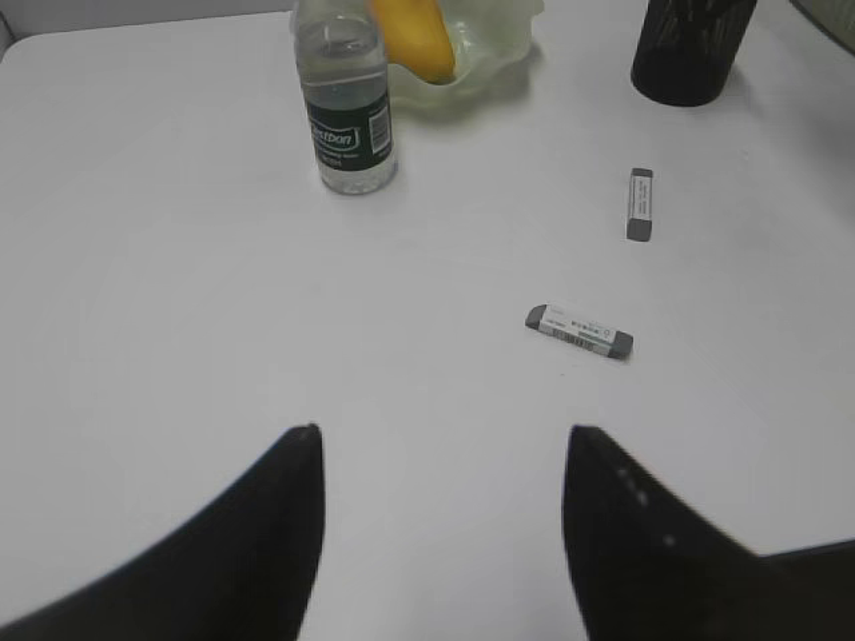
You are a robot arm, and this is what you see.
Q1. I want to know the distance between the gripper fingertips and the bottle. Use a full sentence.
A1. Measured from the fingertips, the bottle is 35.1 cm away.

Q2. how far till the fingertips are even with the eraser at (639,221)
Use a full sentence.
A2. Projected onto the approach axis, the distance from the fingertips to the eraser at (639,221) comes to 34.8 cm.

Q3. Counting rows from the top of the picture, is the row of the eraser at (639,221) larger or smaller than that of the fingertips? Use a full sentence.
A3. The row number is smaller for the eraser at (639,221).

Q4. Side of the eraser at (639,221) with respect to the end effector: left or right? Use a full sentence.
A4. Relative to the end effector, the eraser at (639,221) falls on the right.

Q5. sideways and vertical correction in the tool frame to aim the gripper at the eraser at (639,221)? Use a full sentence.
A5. The alignment correction needed for the eraser at (639,221) in gripper coordinates is 14.1 cm right and 3.8 cm down.

